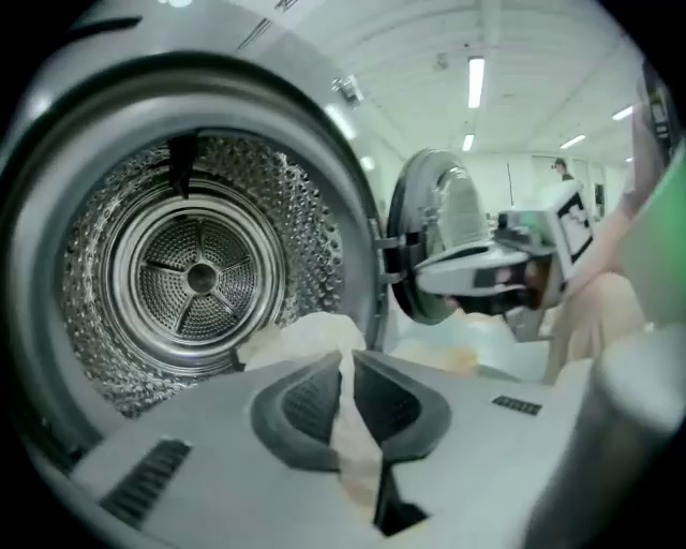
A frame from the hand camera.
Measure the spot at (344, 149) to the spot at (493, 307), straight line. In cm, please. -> 28.0 centimetres.
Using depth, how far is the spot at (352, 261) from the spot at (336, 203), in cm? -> 11.8 centimetres.
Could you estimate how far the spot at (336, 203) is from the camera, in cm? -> 23.4 centimetres.
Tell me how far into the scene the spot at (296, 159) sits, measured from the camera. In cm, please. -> 15.7 centimetres.
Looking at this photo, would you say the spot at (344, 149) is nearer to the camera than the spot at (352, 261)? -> Yep.
